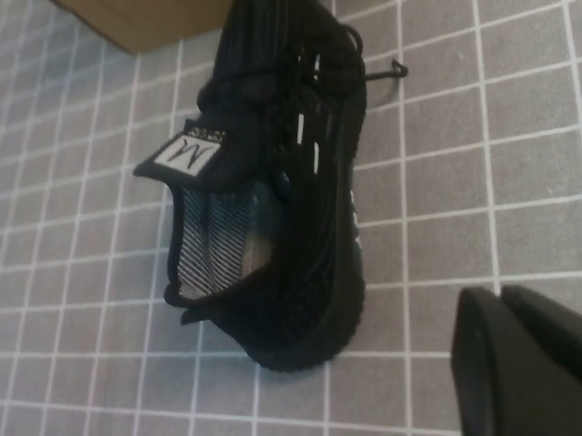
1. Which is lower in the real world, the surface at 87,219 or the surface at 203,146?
The surface at 87,219.
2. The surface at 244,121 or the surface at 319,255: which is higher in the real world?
The surface at 244,121.
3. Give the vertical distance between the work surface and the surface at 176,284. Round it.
~8cm.
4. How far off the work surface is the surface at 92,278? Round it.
~0cm.
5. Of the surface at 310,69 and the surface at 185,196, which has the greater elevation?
The surface at 185,196.
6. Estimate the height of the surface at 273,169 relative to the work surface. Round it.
~7cm.
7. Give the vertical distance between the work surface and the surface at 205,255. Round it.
~6cm.
